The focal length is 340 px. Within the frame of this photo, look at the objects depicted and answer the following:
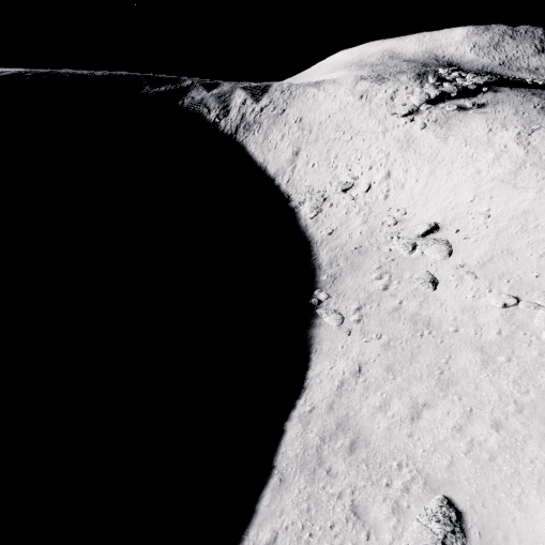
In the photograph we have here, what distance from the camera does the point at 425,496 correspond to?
9.24 meters

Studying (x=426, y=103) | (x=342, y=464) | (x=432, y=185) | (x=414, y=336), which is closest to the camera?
(x=342, y=464)

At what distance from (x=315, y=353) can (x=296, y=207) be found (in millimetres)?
16989

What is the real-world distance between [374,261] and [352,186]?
32.0 feet

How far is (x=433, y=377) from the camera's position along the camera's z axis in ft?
43.5

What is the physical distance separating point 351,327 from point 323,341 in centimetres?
169

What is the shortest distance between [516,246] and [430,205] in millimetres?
7039

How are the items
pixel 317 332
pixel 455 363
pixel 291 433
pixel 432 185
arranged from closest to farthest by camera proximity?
pixel 291 433, pixel 455 363, pixel 317 332, pixel 432 185

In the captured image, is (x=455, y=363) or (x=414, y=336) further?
(x=414, y=336)

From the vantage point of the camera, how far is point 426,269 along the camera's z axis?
1988 centimetres

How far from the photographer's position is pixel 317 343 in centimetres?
1678

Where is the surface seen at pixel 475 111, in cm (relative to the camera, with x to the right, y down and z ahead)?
(1795, -1417, 3000)

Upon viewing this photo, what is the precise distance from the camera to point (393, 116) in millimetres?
32804

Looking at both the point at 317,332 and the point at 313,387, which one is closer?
the point at 313,387

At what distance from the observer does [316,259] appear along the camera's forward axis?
24070 mm

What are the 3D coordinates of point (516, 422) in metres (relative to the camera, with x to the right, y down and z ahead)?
(7.42, 4.52, 10.59)

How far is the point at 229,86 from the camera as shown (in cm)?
4393

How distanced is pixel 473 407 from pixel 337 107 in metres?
33.2

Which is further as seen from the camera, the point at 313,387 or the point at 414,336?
the point at 414,336

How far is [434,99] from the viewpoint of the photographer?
105ft

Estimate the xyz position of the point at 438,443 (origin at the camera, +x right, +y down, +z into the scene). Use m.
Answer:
(5.06, 5.18, 10.59)

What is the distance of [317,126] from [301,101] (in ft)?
18.6

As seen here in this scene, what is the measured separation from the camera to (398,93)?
3452 cm
